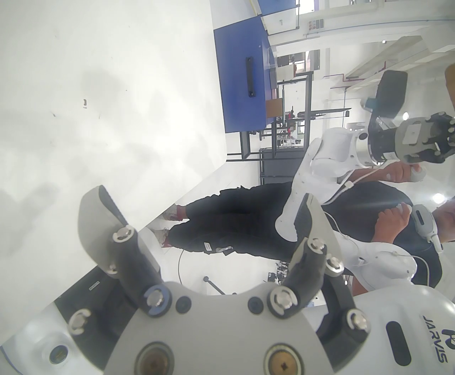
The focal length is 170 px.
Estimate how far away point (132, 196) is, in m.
0.29
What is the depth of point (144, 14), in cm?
29.0
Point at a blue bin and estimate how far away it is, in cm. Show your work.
Pixel: (241, 88)
Endpoints: (241, 21), (254, 130)
Apparent span = sqrt((254 - 241)^2 + (130 - 21)^2) = 110 px
Actual span: about 40.4 cm
Depth = focal length * actual span / apparent span = 170 * 40.4 / 110 = 62.4 cm
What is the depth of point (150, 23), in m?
0.31
